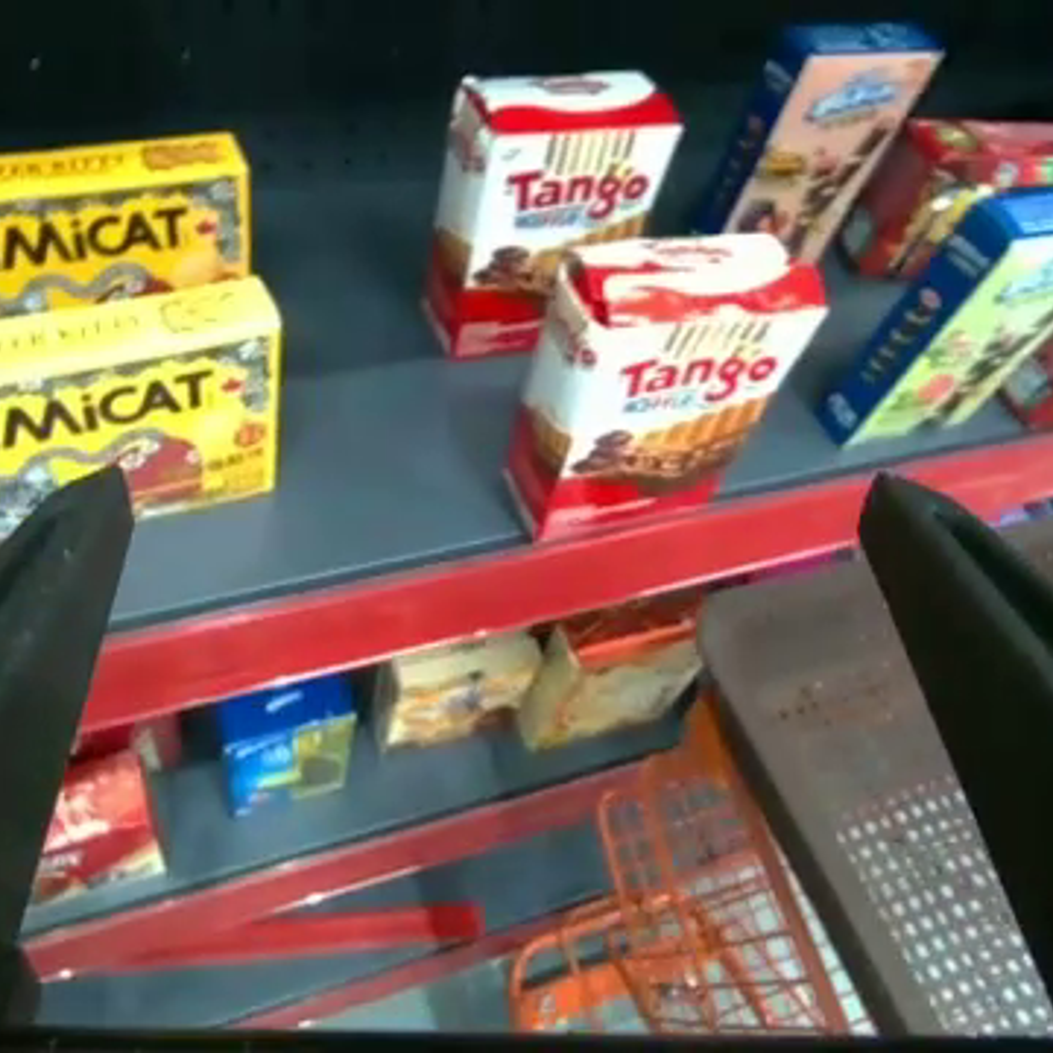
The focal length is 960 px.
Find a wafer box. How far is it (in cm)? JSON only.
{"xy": [682, 311], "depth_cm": 36.4}
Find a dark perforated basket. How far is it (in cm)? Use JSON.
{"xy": [832, 732], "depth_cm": 59.2}
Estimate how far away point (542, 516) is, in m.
0.44
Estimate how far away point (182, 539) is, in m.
0.44
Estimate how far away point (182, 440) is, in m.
0.40
